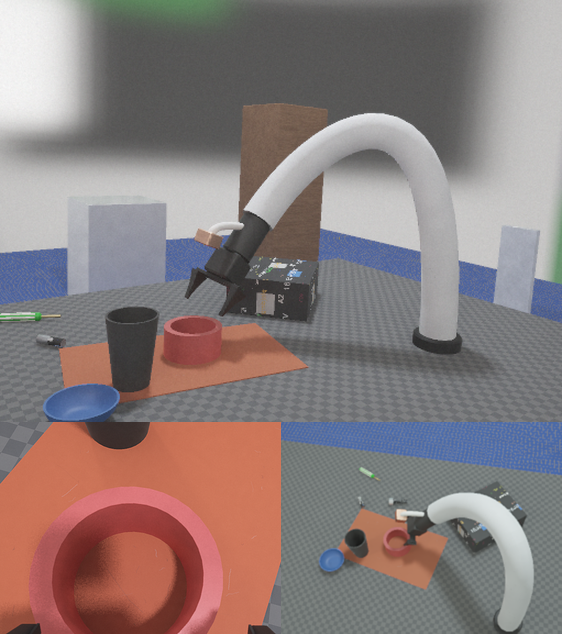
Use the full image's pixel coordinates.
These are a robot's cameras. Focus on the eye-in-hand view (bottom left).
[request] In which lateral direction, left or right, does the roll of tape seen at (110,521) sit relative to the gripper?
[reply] Left for the roll of tape seen at (110,521).
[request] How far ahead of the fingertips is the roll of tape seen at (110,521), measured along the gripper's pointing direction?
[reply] 2.8 inches or so.
